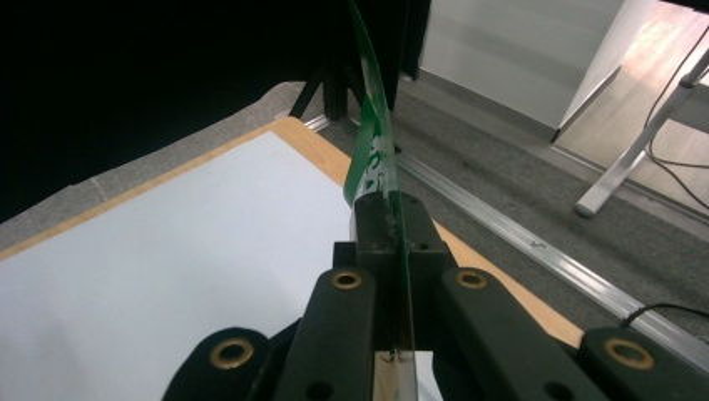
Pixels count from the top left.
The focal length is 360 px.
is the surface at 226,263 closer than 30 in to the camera yes
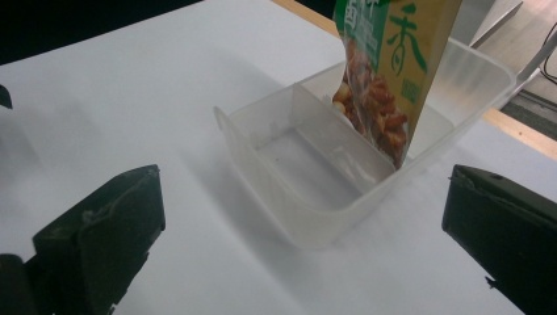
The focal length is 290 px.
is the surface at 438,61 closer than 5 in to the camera no
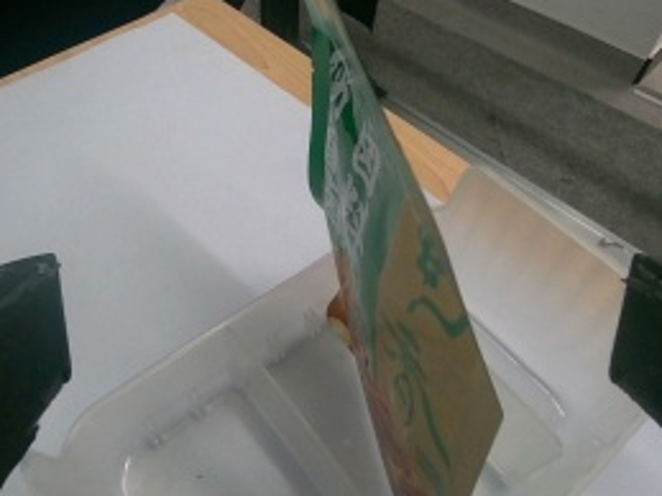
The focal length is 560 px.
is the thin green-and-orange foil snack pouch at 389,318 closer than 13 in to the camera yes
